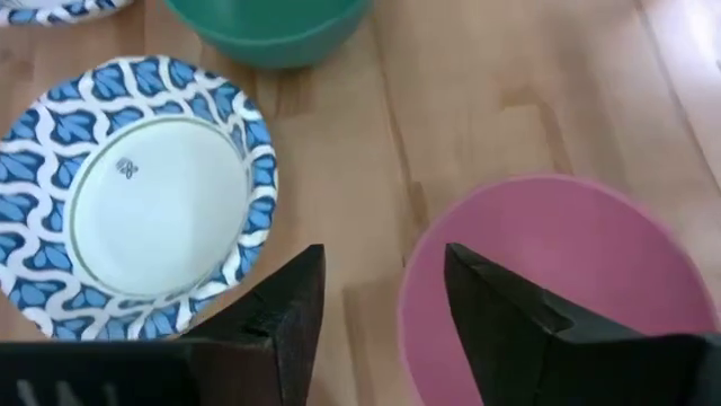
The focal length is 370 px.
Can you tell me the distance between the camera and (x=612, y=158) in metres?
0.265

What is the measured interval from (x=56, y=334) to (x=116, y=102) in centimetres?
15.5

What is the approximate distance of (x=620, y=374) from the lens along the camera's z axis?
4.7 centimetres

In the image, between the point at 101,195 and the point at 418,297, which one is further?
the point at 101,195

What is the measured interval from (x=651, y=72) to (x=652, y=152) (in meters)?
0.066

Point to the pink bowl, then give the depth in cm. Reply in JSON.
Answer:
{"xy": [564, 281], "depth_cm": 22.7}

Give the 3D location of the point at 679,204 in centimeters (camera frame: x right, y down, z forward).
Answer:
(22.6, 0.0, 25.6)

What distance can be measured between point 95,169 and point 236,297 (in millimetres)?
144

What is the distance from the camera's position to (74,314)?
0.213 meters

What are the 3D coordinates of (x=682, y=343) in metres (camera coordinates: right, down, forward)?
(0.036, 0.015, 0.040)

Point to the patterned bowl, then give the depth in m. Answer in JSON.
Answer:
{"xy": [142, 197], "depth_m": 0.265}

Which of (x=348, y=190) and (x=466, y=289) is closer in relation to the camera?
(x=466, y=289)

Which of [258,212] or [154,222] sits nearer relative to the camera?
[258,212]

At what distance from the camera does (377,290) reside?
0.248 meters

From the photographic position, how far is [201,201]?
263 millimetres

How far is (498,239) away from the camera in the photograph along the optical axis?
21.8 centimetres

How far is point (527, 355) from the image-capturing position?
67mm

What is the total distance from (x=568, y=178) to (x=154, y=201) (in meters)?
0.267

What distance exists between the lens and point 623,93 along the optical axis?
27.6cm
